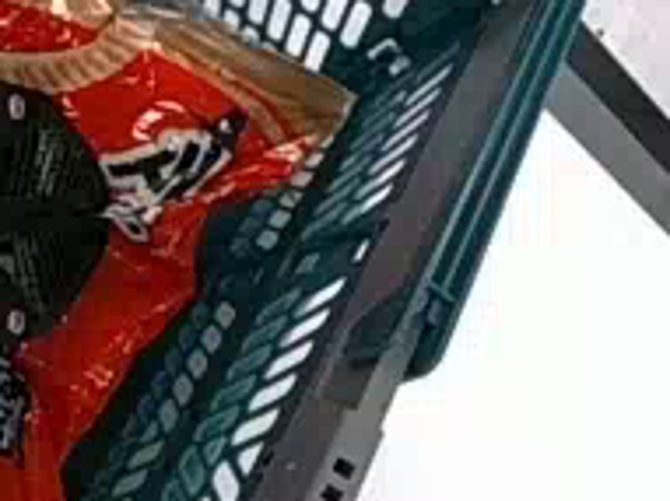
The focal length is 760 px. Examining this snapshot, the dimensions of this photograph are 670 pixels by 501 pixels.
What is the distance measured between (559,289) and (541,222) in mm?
36

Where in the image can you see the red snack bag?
(131,313)

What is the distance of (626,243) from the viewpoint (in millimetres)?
429

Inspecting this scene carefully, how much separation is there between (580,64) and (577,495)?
4.509 ft

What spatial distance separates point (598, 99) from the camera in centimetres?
160.1

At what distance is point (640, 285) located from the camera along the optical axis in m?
0.43

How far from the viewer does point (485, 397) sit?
36.2cm

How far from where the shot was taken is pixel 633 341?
42.2 centimetres

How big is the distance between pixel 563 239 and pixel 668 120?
1.50m

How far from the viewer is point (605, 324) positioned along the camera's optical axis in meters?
0.41

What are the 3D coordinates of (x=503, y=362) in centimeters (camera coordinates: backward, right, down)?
(-37.1, 8.2, 5.4)

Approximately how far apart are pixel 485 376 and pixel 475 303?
0.04 meters

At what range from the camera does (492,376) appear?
366mm

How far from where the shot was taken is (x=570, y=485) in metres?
0.38

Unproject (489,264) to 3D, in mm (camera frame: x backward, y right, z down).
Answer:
(-374, 76, 7)
